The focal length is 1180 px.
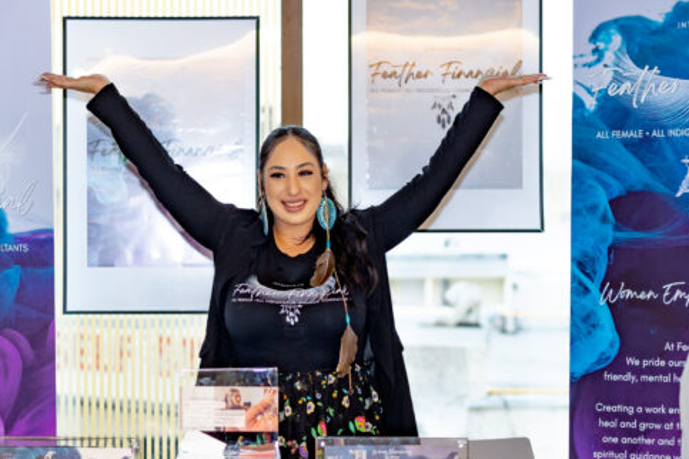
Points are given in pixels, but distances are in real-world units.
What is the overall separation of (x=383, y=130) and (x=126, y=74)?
0.86m

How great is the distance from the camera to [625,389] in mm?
3678

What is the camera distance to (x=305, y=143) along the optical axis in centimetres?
297

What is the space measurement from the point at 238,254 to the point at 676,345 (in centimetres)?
146

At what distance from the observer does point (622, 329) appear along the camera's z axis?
3.69 meters

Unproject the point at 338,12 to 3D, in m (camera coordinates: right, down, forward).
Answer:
(-0.02, -0.73, 4.02)

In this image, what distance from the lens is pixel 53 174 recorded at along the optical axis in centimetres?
384

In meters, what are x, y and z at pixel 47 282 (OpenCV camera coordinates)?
(-0.94, 0.17, 3.72)

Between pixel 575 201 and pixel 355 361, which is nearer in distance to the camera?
pixel 355 361

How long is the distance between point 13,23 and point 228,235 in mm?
1237

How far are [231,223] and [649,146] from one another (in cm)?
141

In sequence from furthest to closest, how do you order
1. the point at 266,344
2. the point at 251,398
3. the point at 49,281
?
the point at 49,281 → the point at 266,344 → the point at 251,398

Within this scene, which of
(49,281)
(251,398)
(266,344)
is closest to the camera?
(251,398)

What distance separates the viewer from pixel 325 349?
290cm

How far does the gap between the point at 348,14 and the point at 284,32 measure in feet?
0.75

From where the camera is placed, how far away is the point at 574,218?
378cm

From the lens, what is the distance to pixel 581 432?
3727mm

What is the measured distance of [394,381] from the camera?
3.00 m

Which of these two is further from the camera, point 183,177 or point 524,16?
point 524,16

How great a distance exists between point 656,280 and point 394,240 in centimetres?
98

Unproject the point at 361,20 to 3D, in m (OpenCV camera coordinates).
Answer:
(0.06, -0.69, 3.95)

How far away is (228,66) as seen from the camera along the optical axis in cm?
394

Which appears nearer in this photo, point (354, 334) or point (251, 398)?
point (251, 398)
